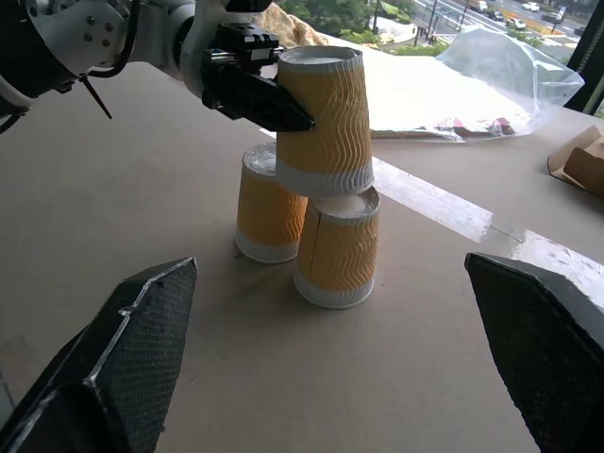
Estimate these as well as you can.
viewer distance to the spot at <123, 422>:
2.4 inches
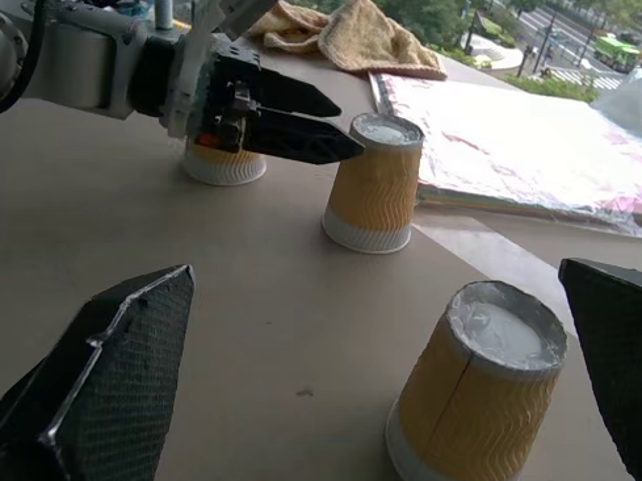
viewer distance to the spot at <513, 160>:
19.2 inches
